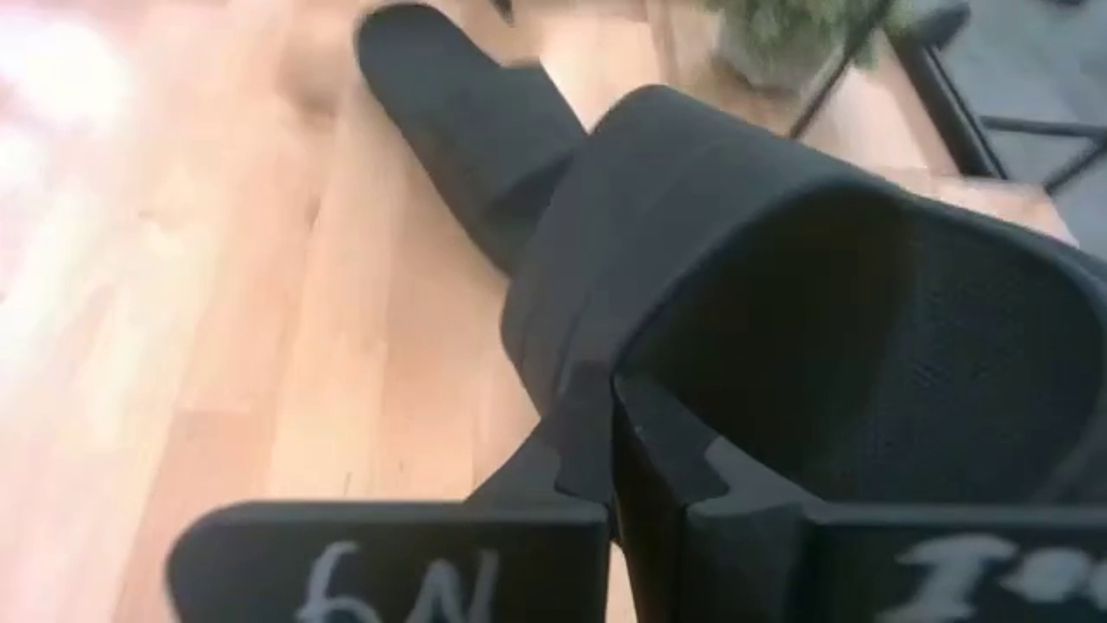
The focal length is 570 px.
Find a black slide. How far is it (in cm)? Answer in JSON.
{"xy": [481, 115], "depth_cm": 30.6}
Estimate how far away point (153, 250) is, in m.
0.298
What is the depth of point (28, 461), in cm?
24.1
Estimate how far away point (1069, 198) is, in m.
0.382
